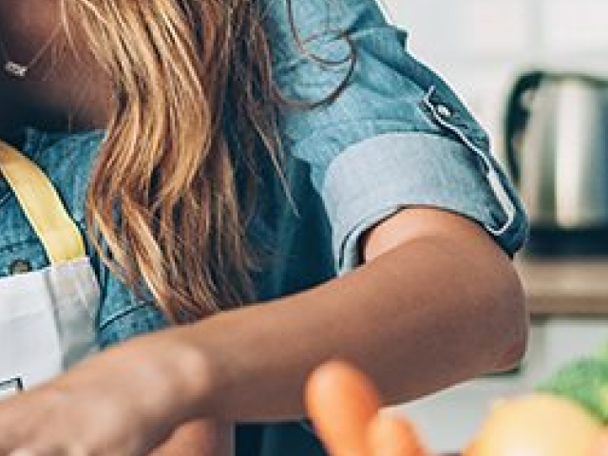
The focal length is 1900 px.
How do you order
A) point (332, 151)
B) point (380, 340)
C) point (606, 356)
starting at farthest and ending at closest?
point (332, 151) → point (380, 340) → point (606, 356)

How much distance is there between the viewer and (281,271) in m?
1.62

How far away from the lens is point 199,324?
111 cm

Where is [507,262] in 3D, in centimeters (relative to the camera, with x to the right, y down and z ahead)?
(14, 2, 138)

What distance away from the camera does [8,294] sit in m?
1.52

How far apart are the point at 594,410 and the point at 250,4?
695 millimetres

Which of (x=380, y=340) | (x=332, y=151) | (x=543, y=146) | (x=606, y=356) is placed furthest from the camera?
(x=543, y=146)

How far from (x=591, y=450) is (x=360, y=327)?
36cm

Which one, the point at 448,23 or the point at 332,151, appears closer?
the point at 332,151

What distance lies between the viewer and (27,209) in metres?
1.58

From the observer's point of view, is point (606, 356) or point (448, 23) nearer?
point (606, 356)

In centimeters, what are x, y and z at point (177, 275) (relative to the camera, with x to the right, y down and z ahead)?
(-10, 4, 150)

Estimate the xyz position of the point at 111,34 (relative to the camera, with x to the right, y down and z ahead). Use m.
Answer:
(-0.16, -0.16, 1.53)

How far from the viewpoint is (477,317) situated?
4.33ft

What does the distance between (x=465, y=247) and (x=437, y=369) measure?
10cm

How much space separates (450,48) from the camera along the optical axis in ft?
11.4

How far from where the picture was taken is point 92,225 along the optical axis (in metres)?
1.55

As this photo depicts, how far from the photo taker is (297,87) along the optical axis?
4.90 ft

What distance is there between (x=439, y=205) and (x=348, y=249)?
0.29 feet

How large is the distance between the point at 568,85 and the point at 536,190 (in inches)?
7.1

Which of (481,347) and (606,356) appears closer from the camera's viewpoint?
(606,356)

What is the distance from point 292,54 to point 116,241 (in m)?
0.20

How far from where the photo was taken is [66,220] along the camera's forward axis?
5.16 ft
